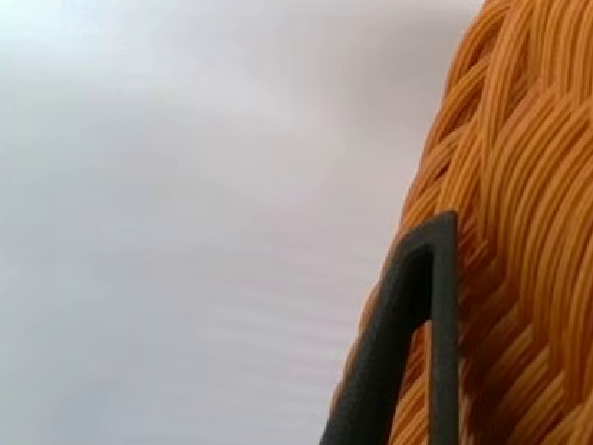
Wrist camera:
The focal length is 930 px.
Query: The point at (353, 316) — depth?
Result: Approximately 24.8 cm.
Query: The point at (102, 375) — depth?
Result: Approximately 23.0 cm.
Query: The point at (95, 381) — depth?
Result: Approximately 22.9 cm.
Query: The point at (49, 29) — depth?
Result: Approximately 21.1 cm.
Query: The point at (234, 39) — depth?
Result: Approximately 22.3 cm.
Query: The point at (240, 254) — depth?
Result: Approximately 23.4 cm.
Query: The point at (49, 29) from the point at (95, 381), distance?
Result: Approximately 8.0 cm.
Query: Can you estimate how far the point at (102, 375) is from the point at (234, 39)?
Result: Approximately 8.5 cm.
